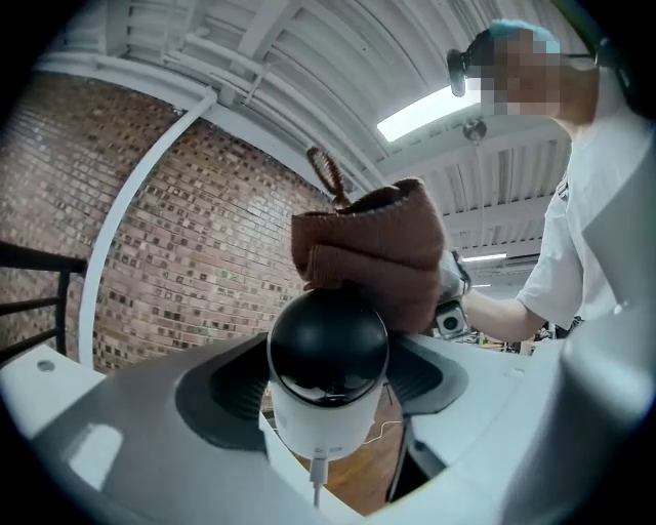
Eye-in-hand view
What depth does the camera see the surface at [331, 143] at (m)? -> 1.598 m.
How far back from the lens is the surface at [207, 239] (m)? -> 0.916 m.
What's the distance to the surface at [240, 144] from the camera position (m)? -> 1.083 m.
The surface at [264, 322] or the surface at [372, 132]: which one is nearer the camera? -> The surface at [264, 322].
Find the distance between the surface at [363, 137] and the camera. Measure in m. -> 1.504 m.
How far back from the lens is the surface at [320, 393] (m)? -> 0.080 m.
